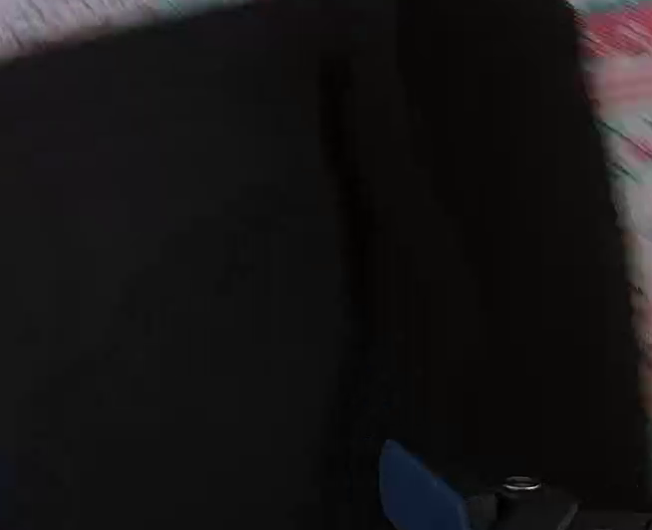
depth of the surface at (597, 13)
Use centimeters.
Approximately 21.8 cm.

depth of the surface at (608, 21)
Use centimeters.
Approximately 21.6 cm.

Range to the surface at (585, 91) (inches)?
Approximately 8.2 in.

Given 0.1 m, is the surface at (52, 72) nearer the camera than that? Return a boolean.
False

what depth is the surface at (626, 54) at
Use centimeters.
Approximately 20.9 cm.

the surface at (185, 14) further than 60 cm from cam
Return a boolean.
False

